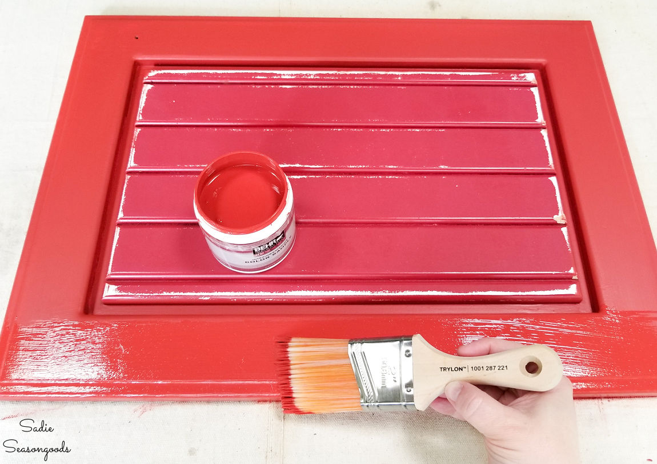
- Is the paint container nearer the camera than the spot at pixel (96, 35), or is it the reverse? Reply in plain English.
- Measured from the camera, the closer of the paint container and the spot at pixel (96, 35) is the paint container.
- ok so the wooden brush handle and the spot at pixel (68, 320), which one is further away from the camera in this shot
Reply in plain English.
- When the wooden brush handle and the spot at pixel (68, 320) are compared by camera distance, the farther is the spot at pixel (68, 320).
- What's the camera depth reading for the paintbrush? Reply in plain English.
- The paintbrush lies at roughly 39.3cm from the camera.
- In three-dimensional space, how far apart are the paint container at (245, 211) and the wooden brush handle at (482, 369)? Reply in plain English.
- The straight-line distance between the paint container at (245, 211) and the wooden brush handle at (482, 369) is 20.2cm.
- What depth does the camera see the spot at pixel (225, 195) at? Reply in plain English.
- The camera is separated from the spot at pixel (225, 195) by 44.7cm.
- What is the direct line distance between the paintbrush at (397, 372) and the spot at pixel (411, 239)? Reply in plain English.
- Taking depth into account, the paintbrush at (397, 372) and the spot at pixel (411, 239) are 12.8cm apart.
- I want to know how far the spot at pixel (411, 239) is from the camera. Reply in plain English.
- The spot at pixel (411, 239) lies at roughly 48.5cm from the camera.
